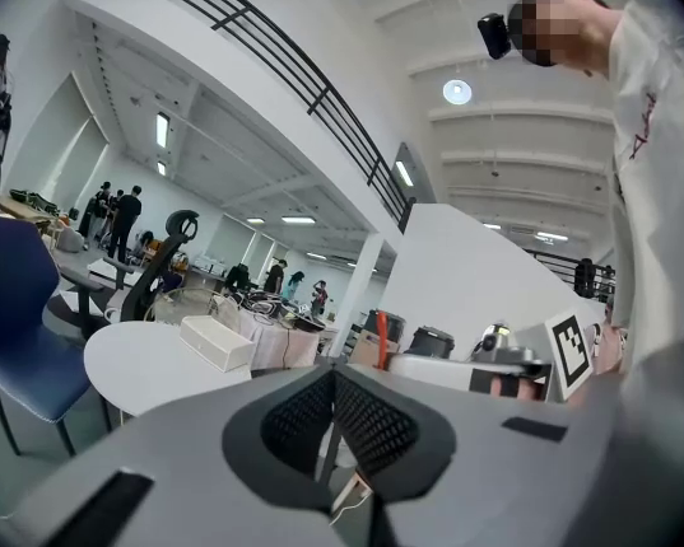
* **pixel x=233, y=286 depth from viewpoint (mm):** 4812
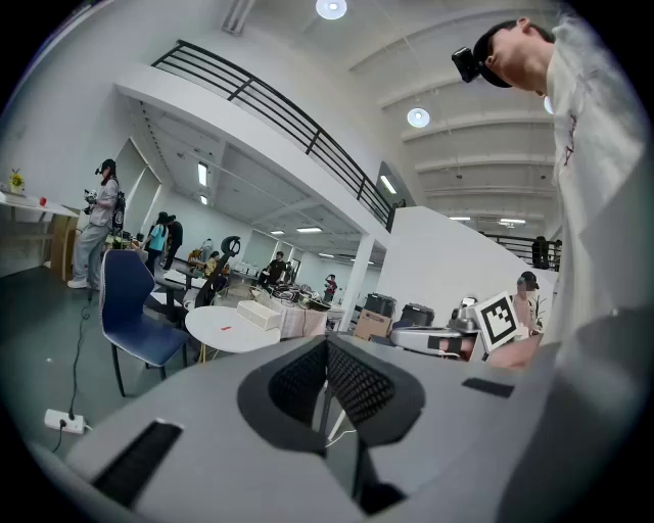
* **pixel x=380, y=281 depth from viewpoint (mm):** 3992
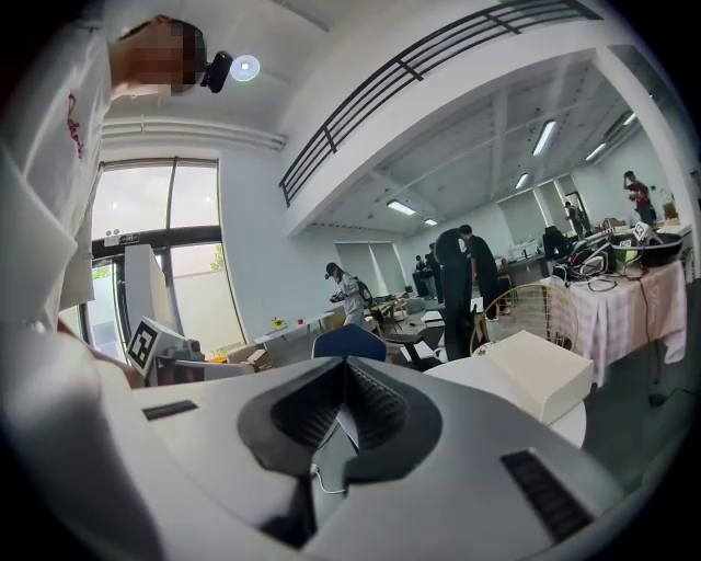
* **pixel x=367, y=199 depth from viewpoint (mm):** 3260
